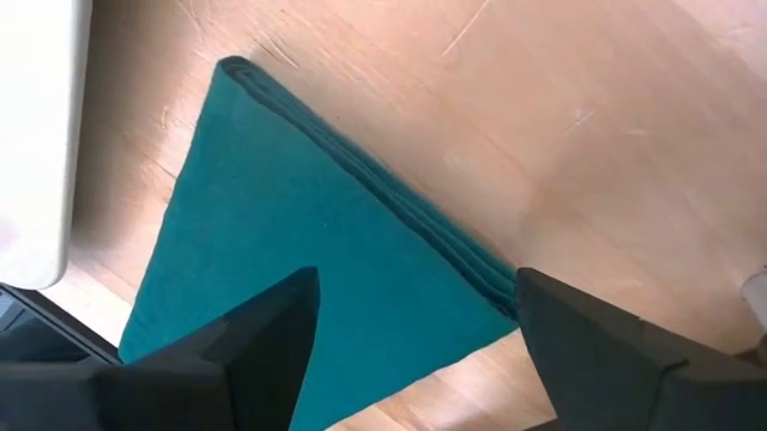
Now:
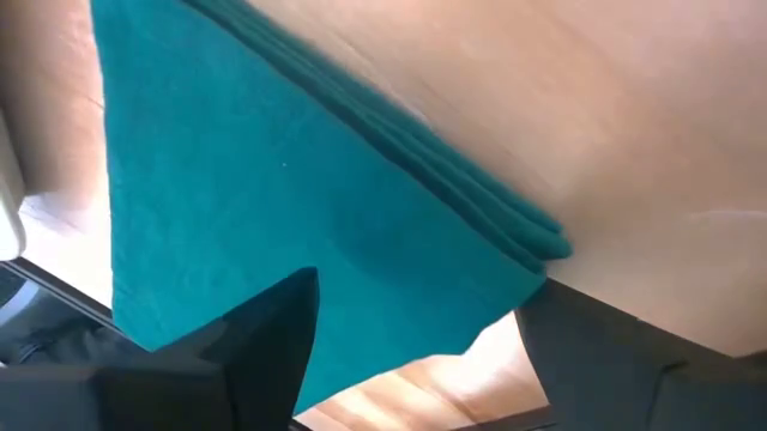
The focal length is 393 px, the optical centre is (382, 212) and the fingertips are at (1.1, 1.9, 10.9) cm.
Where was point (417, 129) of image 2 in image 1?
[426, 203]
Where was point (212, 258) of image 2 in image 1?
[236, 296]
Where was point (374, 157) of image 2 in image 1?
[396, 224]
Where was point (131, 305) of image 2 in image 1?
[142, 337]
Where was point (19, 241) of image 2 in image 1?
[58, 271]
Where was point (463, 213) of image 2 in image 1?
[456, 266]
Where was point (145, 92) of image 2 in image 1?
[221, 165]
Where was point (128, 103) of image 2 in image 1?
[204, 170]
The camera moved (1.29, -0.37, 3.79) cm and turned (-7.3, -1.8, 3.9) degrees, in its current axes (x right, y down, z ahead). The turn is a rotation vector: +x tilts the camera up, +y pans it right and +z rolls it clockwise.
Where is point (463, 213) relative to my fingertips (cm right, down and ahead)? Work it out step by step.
In image 1: (456, 266)
Lens distortion: small
Without the rotation = (456, 266) rotated by (7.3, 1.8, -3.9) degrees = (470, 210)
Disparity in x = 470 − 463 = 7 px, too small to triangulate
Estimated depth ≈ 9.7 cm
Right of the camera = (x − centre x) × depth ÷ focal length = (463 − 382) × 9.7 ÷ 393 = 2.0 cm
Down from the camera = (y − centre y) × depth ÷ focal length = (213 − 212) × 9.7 ÷ 393 = 0.0 cm
From the fingertips = (right, down, depth) − fingertips = (2.0, 0.0, 9.7) − (1.1, 1.9, 10.9) = (0.9, -1.9, -1.2) cm
Would closing now pinch that exact spot? no
